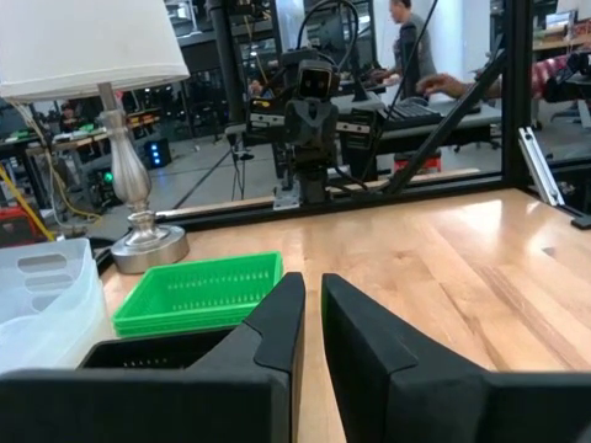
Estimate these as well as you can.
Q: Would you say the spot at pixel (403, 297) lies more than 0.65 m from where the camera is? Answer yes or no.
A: no
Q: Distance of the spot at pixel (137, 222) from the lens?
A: 0.634 m
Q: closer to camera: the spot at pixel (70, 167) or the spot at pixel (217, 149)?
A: the spot at pixel (70, 167)
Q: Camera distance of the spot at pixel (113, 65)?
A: 0.471 m
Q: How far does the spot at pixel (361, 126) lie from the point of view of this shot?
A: 0.594 m
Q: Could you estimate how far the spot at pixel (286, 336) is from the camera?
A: 0.070 m
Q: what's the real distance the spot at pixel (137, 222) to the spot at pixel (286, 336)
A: 0.620 m
